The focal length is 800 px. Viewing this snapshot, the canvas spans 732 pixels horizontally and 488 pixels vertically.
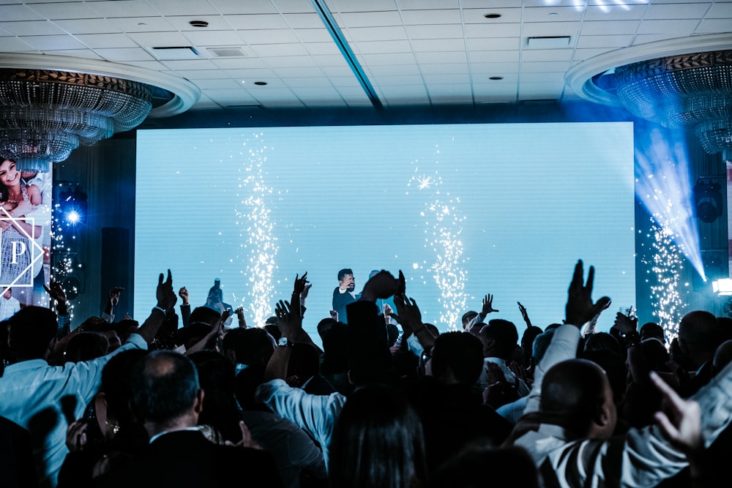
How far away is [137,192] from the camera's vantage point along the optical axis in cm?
1082

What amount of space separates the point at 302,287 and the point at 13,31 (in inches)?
198

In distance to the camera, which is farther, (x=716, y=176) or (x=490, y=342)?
(x=716, y=176)

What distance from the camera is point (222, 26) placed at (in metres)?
7.14

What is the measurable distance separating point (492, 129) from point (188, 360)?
852 centimetres

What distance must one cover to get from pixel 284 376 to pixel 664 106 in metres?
6.41

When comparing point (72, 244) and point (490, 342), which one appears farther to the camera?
point (72, 244)

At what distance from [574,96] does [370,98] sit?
8.03 feet

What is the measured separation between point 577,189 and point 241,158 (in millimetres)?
4323

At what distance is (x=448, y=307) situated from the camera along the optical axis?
10.0 m

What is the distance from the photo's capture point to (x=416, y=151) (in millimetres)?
10227

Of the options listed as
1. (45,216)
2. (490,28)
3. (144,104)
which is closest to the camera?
(490,28)

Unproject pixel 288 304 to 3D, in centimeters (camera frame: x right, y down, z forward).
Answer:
(-36, 28, 370)

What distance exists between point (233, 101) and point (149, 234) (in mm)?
2234

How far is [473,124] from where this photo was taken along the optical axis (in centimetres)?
1019

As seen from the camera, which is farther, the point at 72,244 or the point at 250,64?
the point at 72,244

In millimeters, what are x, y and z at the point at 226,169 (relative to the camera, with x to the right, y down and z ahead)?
(-1834, -982, 10555)

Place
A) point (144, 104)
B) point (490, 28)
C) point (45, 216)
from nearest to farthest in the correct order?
point (490, 28), point (144, 104), point (45, 216)

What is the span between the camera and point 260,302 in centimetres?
1038

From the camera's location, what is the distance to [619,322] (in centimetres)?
486

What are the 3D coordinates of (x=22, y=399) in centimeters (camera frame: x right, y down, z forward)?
(-123, 56, 288)

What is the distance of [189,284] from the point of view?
34.9 ft

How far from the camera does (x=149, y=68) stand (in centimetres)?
858
